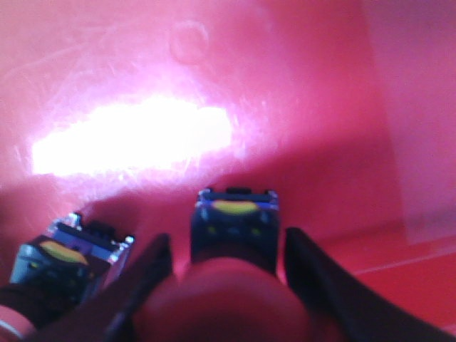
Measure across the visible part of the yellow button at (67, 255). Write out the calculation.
Physical size ~ 1.7 cm
Edges: (40, 243), (88, 264)
Apparent size = sqrt((88 - 40)**2 + (264 - 243)**2) = 52 px
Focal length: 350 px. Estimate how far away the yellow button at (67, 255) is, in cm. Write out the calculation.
Distance = focal length * physical size / apparent size = 350 * 1.7 / 52 = 11.4 cm
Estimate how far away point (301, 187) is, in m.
0.14
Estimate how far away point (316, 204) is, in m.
0.14
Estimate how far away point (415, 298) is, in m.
0.13
